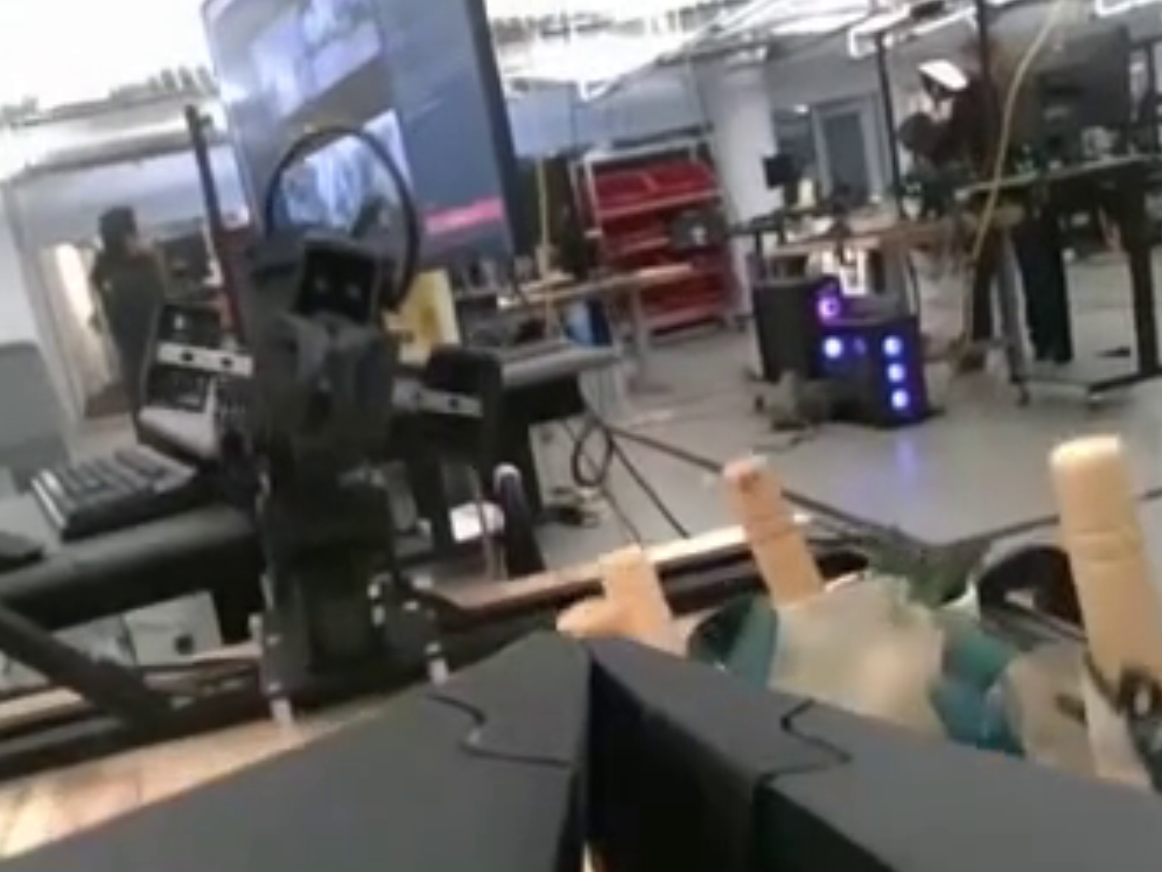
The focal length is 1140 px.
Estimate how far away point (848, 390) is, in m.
5.419
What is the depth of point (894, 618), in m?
0.363
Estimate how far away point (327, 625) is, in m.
0.776
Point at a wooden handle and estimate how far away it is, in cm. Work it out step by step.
Position in the image: (757, 495)
Edges: (739, 461), (801, 597)
Size in the image = √((801 - 739)² + (597 - 461)²) = 149 px
Physical size ≈ 5.0 cm
Depth = focal length · physical size / size in the image = 1140 · 5.0 / 149 = 38.3 cm
